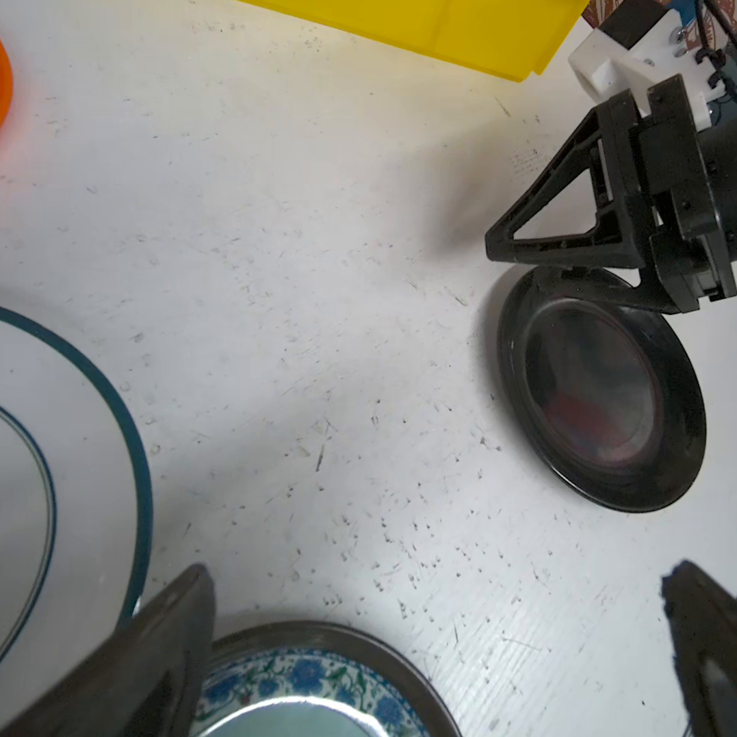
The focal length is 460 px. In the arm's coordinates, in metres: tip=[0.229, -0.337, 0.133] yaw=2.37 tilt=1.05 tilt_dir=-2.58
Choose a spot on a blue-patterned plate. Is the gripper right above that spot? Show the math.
Blue-patterned plate: pixel (298, 680)
Spot straight below the gripper: (326, 599)
Error right in the picture: about -0.009 m
Error up in the picture: about -0.025 m
Picture right, in the arm's axes = (cos(yaw), sin(yaw)) = (cos(2.37), sin(2.37)) = (-0.717, 0.697)
Picture up, in the arm's axes = (-sin(yaw), cos(yaw)) = (-0.697, -0.717)
Move = error right * picture right + error up * picture up = -0.009 * (-0.717, 0.697) + (-0.025) * (-0.697, -0.717) = (0.024, 0.012) m
Goal = tip + move = (0.229, -0.337) + (0.024, 0.012) = (0.253, -0.325) m
Length of the move = sqrt(0.024^2 + 0.012^2) = 0.027 m
Lined up (within 0.02 m)? 0.027 >= 0.02, so no
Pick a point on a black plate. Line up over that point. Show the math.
Black plate: pixel (599, 378)
Spot straight below the gripper: (326, 599)
Error right in the picture: about 0.159 m
Error up in the picture: about 0.119 m
Picture right, in the arm's axes = (cos(yaw), sin(yaw)) = (cos(2.37), sin(2.37)) = (-0.717, 0.697)
Picture up, in the arm's axes = (-sin(yaw), cos(yaw)) = (-0.697, -0.717)
Move = error right * picture right + error up * picture up = 0.159 * (-0.717, 0.697) + 0.119 * (-0.697, -0.717) = (-0.197, 0.025) m
Goal = tip + move = (0.229, -0.337) + (-0.197, 0.025) = (0.032, -0.312) m
Length of the move = sqrt((-0.197)^2 + 0.025^2) = 0.199 m
Lined up to begin with (within 0.02 m)? 0.199 >= 0.02, so no
